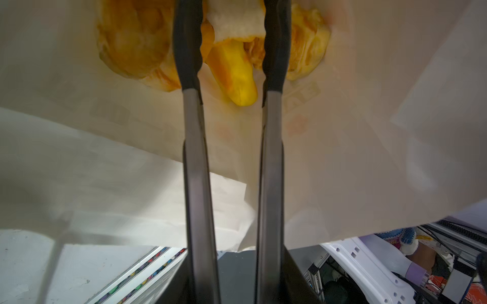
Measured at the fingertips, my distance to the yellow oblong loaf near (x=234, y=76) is 15.1 centimeters.
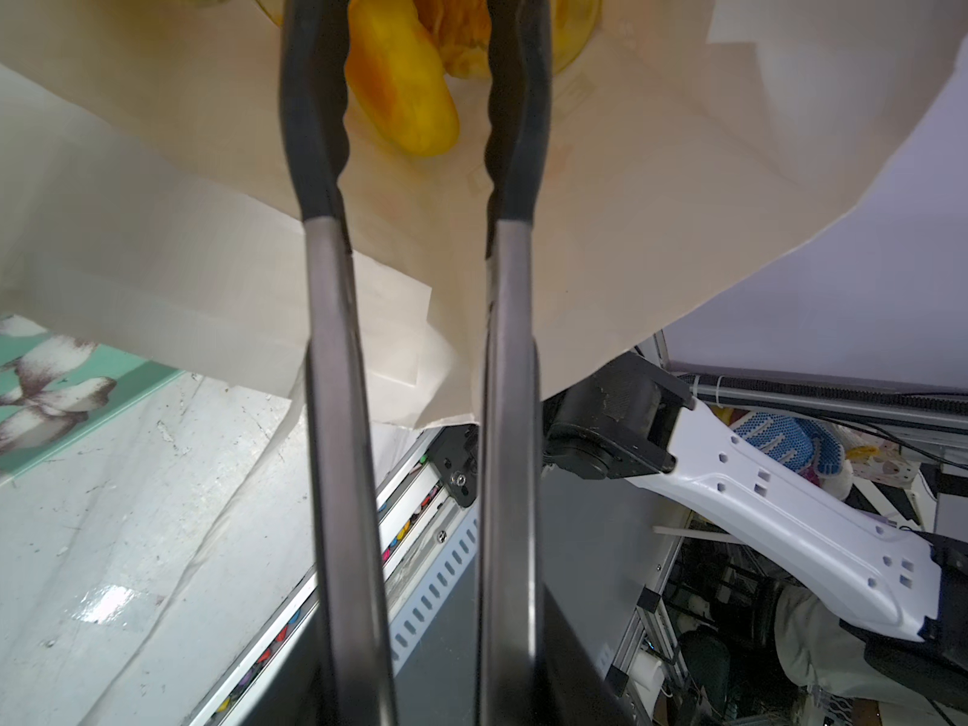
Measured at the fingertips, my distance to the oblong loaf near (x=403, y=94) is 19.4 centimeters.
